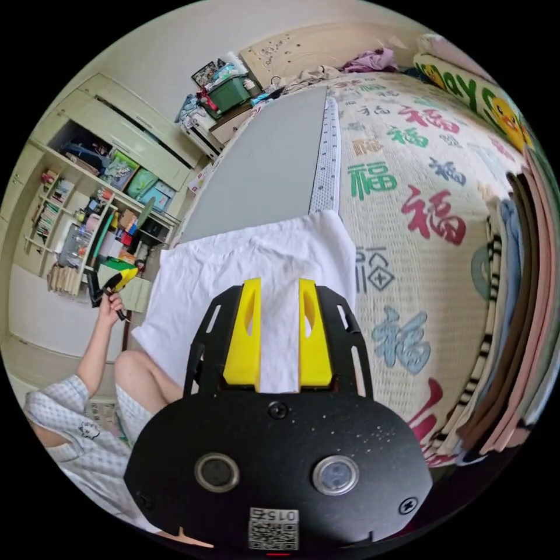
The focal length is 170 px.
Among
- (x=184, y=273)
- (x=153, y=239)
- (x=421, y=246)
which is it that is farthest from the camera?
(x=153, y=239)

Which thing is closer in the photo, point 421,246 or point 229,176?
point 421,246

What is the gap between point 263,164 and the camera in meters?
0.461

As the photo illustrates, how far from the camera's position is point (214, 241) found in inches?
16.69

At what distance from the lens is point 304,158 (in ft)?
1.266

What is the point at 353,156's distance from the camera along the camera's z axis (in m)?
0.325

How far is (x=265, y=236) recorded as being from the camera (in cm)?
35.2

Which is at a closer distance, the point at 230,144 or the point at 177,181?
the point at 230,144

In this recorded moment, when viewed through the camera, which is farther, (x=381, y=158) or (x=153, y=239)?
(x=153, y=239)

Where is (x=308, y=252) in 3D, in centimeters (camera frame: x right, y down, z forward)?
(4.6, -6.3, 30.0)

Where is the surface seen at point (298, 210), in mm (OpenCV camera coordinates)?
(33, -166, 339)

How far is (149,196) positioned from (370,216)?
2699mm

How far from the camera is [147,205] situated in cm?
133.0

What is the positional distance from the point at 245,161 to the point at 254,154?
0.046 meters

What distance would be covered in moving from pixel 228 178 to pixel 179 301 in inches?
19.01

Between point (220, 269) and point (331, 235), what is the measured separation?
253mm

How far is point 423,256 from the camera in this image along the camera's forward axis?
8.33 inches

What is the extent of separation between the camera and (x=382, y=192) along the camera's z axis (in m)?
0.271

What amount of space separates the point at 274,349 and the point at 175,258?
455 millimetres

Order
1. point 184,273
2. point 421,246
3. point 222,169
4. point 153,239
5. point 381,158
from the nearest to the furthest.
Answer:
point 421,246, point 381,158, point 184,273, point 222,169, point 153,239

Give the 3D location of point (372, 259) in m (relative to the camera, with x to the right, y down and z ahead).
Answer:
(0.151, -0.046, 0.253)

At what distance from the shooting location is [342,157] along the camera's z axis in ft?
1.124

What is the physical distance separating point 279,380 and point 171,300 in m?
0.395
